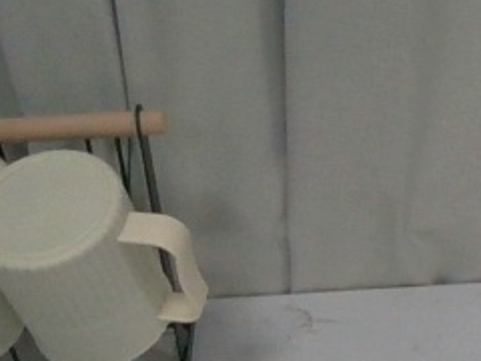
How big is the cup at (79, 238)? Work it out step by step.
True size ≈ 12.0 cm
Endpoints: (27, 158), (150, 346)
Size in pixels = √((150 − 27)² + (346 − 158)²) = 225 px
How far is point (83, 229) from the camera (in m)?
0.377
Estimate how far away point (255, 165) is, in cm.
52.8
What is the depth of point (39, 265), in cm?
36.9
